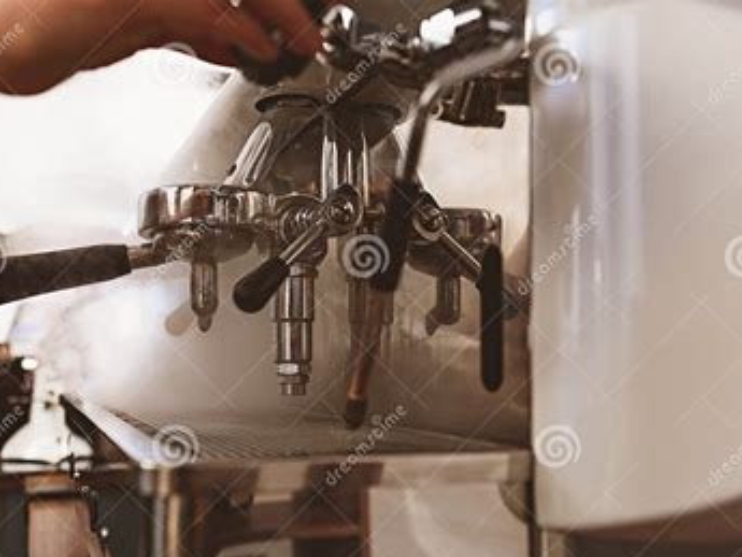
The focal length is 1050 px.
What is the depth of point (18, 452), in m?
0.942
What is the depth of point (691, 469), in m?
0.679
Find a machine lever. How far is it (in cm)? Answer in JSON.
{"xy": [35, 274], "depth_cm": 72.9}
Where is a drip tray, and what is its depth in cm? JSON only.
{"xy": [308, 448], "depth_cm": 67.8}
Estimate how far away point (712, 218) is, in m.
0.694
